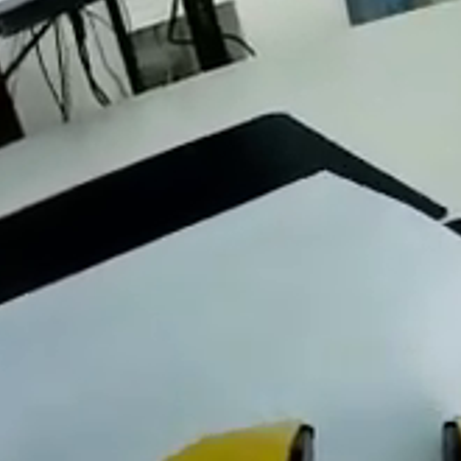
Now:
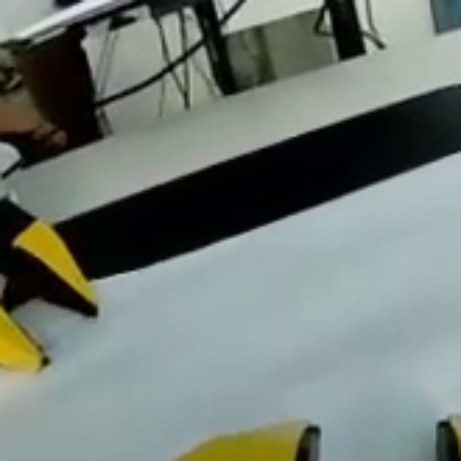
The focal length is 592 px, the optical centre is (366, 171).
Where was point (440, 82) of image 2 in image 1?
[261, 109]
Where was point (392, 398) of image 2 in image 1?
out of view
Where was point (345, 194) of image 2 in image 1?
[96, 264]
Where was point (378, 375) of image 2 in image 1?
out of view
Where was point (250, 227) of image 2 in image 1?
[2, 301]
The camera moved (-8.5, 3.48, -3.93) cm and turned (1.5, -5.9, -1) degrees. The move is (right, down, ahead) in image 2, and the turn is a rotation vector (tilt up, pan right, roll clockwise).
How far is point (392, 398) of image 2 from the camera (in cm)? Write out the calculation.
Same point in image 1: out of view, so can't triangulate
Depth ≈ 14.7 cm
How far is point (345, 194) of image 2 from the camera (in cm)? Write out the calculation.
Same point in image 1: (96, 264)
Lens distortion: too large to triangulate
Depth ≈ 29.1 cm
